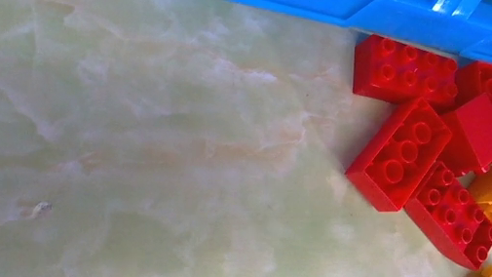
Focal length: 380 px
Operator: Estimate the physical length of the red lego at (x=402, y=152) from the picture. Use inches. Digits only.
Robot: 3
